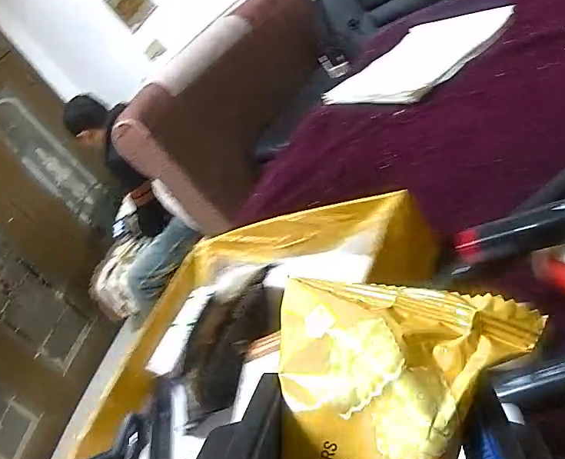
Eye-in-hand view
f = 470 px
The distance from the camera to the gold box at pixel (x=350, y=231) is 30.9 centimeters.
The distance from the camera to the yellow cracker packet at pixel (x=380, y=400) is 9.3 centimeters.
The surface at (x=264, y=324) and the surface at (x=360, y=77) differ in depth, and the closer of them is the surface at (x=264, y=324).
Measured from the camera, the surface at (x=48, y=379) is 258.4 centimeters away.
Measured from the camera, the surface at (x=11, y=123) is 271.8 centimeters away.
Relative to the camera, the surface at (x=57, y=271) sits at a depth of 278.2 centimeters.
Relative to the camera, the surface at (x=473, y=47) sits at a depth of 43.3 centimeters.
